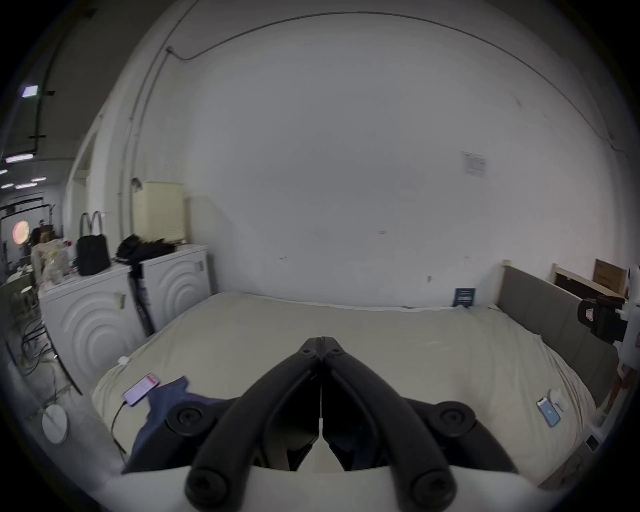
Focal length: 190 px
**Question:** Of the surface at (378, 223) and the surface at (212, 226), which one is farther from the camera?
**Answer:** the surface at (212, 226)

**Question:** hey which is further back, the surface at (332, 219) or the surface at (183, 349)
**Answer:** the surface at (332, 219)

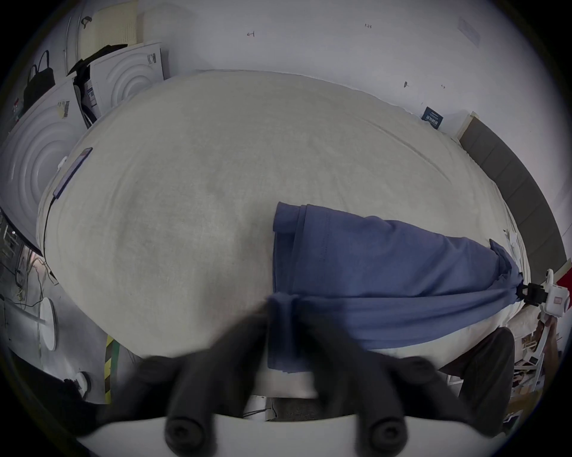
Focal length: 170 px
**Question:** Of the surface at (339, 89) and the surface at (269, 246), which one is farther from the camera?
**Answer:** the surface at (339, 89)

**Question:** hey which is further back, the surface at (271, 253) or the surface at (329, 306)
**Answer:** the surface at (271, 253)

